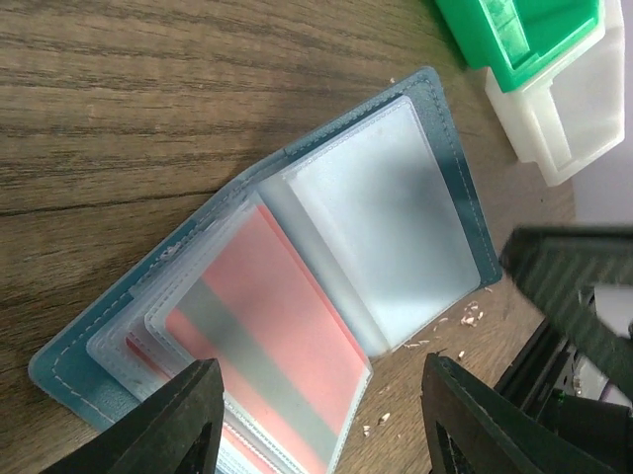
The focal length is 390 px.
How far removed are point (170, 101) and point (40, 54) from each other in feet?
0.113

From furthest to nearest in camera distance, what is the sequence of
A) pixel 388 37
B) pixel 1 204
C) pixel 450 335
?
pixel 450 335 → pixel 388 37 → pixel 1 204

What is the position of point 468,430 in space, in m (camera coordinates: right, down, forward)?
(0.027, 0.034, 0.069)

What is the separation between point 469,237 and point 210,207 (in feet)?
0.354

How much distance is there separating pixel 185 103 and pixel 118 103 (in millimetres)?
21

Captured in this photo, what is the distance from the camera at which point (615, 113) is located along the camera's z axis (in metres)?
0.334

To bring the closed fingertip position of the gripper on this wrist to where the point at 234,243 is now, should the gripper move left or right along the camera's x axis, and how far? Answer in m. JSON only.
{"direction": "left", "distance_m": 0.027}

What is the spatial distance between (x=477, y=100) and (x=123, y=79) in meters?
0.272

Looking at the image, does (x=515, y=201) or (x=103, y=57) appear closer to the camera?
(x=103, y=57)

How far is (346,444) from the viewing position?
0.570 feet

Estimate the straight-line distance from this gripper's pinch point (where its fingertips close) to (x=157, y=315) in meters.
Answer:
0.044

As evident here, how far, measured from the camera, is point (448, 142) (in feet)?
0.472

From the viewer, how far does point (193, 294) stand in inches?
4.14

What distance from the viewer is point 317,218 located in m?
0.141

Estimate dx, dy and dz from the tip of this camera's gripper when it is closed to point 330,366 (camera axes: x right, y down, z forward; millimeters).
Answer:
(3, 12, 49)

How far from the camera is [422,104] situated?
0.135m

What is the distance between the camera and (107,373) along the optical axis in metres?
0.097

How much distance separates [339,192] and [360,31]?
0.107 m

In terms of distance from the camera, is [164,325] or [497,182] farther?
[497,182]

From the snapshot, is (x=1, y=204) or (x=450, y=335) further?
(x=450, y=335)

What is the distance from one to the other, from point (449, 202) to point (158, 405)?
127 millimetres

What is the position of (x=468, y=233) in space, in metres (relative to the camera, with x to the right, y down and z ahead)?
(0.063, -0.003, 0.165)

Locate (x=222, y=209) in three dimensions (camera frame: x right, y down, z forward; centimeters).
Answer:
(-3.2, -1.0, 12.6)

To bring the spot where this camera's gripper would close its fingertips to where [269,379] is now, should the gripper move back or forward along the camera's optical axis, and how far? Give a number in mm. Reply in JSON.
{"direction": "forward", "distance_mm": 26}

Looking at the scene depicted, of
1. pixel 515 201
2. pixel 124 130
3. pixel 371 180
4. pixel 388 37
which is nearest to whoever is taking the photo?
pixel 124 130

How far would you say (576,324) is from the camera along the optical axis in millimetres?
101

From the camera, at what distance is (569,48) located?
0.842 ft
